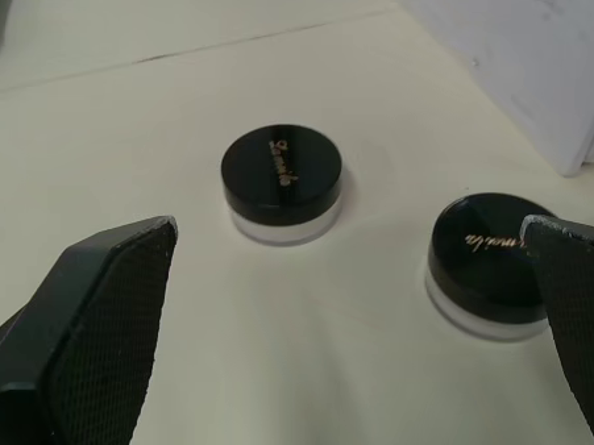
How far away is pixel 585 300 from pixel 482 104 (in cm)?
21.9

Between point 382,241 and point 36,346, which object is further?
point 382,241

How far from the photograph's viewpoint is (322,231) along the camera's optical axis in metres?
0.224

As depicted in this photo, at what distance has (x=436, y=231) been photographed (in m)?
0.194

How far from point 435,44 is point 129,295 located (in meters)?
0.294

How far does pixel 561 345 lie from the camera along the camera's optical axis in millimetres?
89

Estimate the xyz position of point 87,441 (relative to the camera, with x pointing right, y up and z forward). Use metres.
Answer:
(-0.026, -0.027, 0.065)

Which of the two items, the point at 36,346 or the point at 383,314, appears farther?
the point at 383,314

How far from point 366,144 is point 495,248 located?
97mm

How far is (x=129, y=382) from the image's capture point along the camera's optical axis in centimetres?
7.7

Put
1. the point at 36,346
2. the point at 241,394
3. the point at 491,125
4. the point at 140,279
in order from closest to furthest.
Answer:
the point at 36,346, the point at 140,279, the point at 241,394, the point at 491,125

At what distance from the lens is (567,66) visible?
0.722 feet

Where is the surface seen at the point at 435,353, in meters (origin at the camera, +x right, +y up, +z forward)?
(0.048, -0.046, 0.184)

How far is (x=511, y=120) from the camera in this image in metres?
0.269

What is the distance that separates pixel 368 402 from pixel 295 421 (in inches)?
0.97

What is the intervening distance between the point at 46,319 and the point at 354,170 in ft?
0.648

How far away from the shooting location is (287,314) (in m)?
0.200

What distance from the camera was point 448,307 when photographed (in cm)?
19.0

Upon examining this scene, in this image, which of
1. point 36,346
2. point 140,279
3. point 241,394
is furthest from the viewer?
point 241,394

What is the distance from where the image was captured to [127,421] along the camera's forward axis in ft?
0.252

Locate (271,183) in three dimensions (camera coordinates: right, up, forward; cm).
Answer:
(-1.1, 1.7, 21.8)

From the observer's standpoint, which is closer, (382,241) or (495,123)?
(382,241)

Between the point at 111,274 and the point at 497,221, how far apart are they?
0.516 feet
